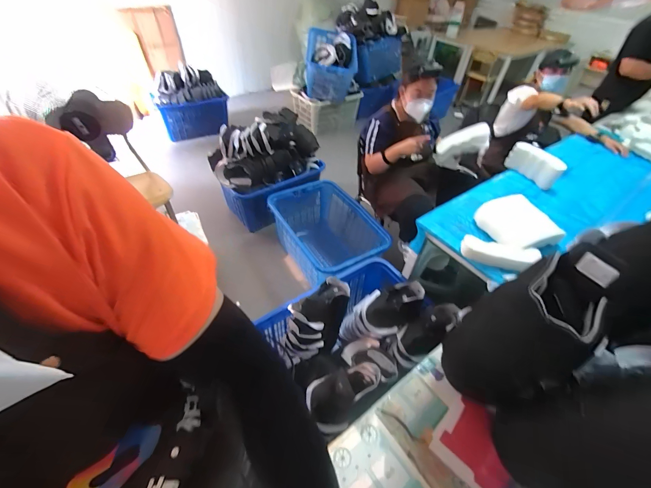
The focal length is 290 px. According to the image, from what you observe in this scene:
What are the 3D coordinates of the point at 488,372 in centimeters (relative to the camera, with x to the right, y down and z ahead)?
(41.2, 32.6, 74.2)

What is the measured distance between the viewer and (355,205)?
6.328 feet

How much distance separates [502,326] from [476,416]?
0.230 m

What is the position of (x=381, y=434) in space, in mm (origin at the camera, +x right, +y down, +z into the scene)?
(131, 446, 688)

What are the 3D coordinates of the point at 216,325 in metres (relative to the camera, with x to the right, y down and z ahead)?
(-0.119, 0.089, 0.320)

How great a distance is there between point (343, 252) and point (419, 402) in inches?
53.20

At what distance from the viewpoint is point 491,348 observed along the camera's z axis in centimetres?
74.9

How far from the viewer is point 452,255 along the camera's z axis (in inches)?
46.27

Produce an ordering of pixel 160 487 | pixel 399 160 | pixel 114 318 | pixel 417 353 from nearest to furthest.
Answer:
pixel 114 318
pixel 160 487
pixel 417 353
pixel 399 160

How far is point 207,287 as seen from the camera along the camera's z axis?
0.275m

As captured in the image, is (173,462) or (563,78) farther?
(563,78)

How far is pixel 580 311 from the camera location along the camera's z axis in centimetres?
46.5

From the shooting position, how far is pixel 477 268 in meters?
1.080

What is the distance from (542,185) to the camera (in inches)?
59.10

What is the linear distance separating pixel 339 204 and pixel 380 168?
44.8cm

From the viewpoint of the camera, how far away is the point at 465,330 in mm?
793

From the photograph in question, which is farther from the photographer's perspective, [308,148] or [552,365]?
[308,148]

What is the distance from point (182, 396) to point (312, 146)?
1.913 metres

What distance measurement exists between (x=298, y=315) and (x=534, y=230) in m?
0.994

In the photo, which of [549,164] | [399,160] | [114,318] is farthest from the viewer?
[399,160]

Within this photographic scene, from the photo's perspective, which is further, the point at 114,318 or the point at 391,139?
the point at 391,139

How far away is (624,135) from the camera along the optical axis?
1.929 m

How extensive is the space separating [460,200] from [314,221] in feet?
3.320
